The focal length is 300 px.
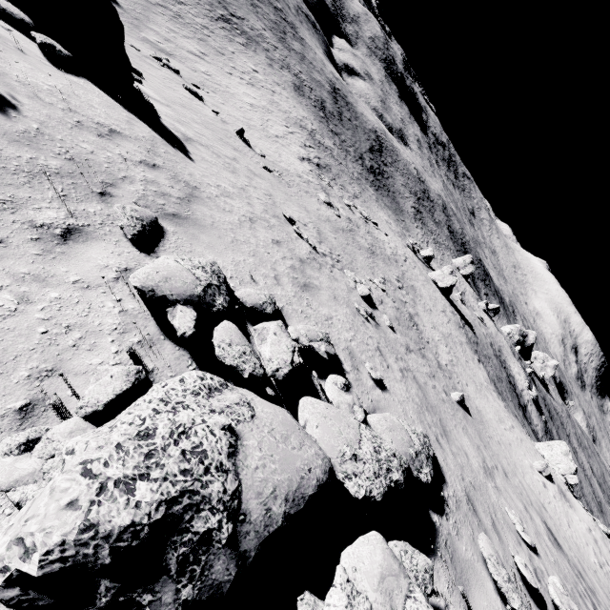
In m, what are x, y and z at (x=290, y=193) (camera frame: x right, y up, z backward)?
(-0.83, 6.26, -17.19)

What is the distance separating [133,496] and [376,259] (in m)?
21.4

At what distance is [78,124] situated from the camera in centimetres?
646

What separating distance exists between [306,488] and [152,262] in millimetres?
4045

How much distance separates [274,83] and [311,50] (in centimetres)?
3541

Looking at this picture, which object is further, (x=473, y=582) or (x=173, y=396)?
(x=473, y=582)

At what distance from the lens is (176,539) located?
2369 mm

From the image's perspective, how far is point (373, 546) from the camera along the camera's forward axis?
11.5 ft

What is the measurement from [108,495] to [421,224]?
8365cm

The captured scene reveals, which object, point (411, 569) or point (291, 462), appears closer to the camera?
point (291, 462)

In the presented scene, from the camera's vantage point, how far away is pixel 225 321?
16.2 feet

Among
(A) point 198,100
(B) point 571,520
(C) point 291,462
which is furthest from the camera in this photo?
(A) point 198,100

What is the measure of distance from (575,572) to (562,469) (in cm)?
1934

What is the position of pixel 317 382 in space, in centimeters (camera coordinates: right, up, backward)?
(26, -154, -605)

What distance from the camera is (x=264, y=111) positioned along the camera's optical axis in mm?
29844

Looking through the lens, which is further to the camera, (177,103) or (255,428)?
(177,103)

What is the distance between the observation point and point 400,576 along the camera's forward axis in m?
3.45

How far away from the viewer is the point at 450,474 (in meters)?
6.93

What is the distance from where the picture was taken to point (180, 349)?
14.4ft

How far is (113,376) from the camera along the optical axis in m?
3.15

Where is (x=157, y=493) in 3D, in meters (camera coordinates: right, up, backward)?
(-1.16, -1.48, -2.39)

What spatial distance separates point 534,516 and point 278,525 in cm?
1134

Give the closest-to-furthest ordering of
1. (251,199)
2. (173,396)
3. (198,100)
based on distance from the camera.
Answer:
(173,396), (251,199), (198,100)
